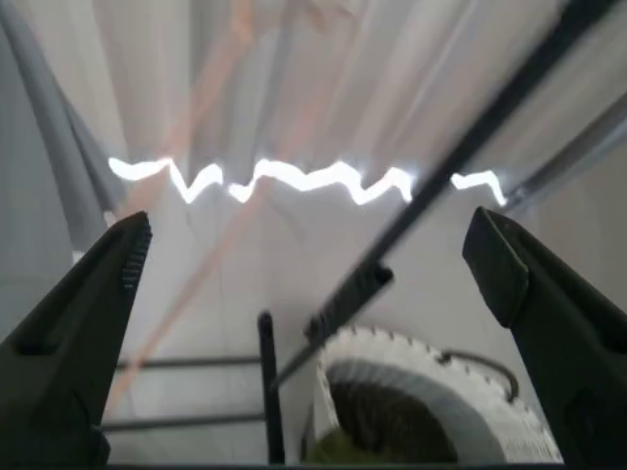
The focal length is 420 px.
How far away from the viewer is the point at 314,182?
1369 millimetres

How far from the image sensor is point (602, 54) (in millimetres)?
1129

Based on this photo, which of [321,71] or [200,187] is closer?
[321,71]

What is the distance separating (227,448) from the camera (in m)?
0.972

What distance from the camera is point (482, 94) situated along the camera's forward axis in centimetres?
118.1

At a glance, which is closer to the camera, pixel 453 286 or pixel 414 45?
pixel 414 45

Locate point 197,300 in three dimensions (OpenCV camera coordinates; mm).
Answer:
(-315, 176, 1109)

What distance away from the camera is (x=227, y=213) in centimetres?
124.2

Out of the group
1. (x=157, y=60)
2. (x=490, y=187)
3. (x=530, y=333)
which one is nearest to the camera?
(x=530, y=333)

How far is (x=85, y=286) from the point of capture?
12.3 cm

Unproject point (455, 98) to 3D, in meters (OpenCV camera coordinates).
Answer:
(0.374, -0.368, 1.171)

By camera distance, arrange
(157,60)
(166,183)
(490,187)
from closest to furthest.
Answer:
(157,60) → (166,183) → (490,187)

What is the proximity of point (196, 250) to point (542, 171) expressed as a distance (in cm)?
110.3

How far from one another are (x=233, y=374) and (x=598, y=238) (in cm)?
100.0

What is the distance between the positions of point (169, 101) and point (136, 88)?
8.1cm

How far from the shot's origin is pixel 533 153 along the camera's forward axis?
1403mm

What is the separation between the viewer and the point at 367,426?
1.038m

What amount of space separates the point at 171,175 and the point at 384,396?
83.8 centimetres

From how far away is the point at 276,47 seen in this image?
0.931m

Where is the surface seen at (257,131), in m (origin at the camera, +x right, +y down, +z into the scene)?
(-0.159, -0.286, 1.152)

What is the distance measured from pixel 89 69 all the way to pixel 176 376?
2.441ft

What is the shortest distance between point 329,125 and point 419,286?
56.2 cm
